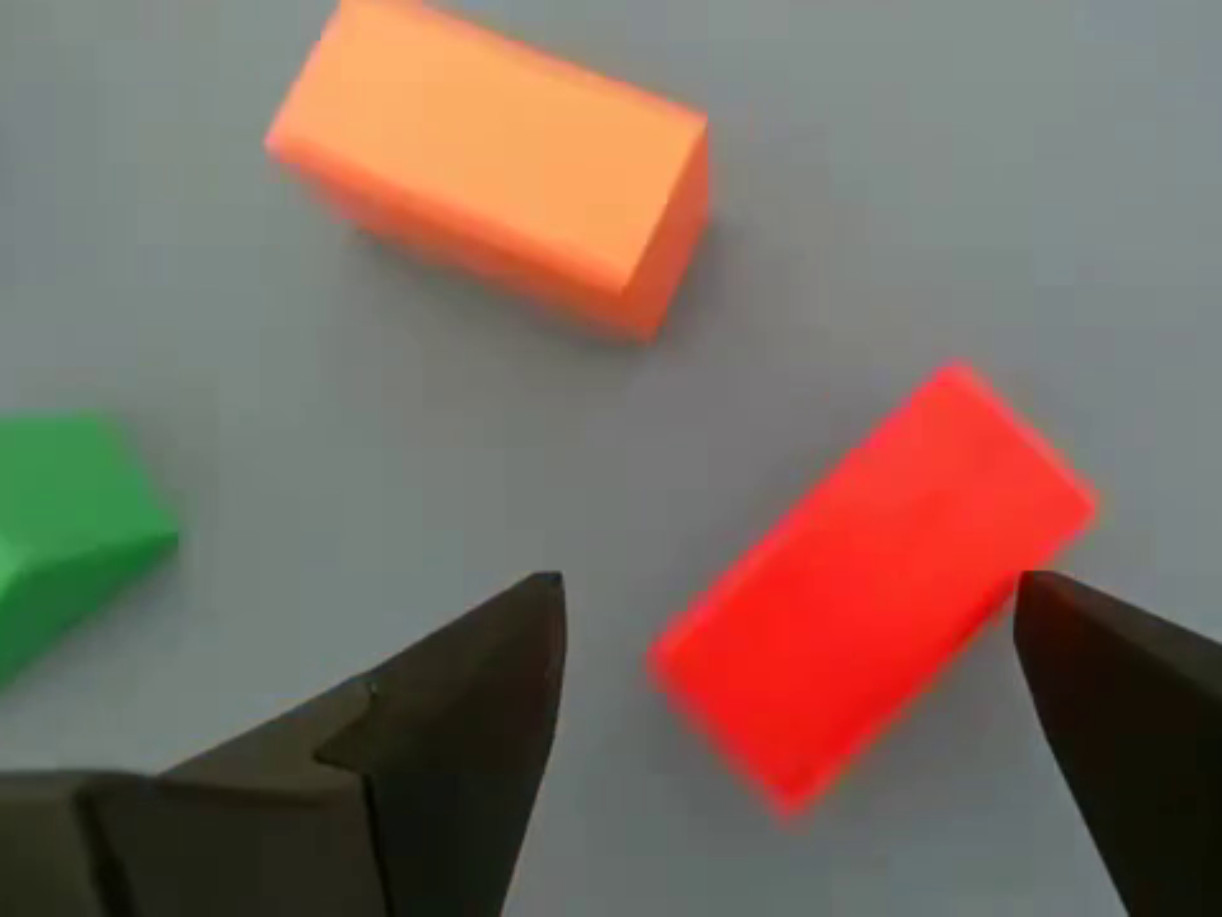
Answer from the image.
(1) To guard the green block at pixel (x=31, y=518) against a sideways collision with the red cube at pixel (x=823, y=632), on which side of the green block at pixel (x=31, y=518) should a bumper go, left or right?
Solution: Right.
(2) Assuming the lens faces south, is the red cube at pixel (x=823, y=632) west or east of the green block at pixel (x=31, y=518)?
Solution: West.
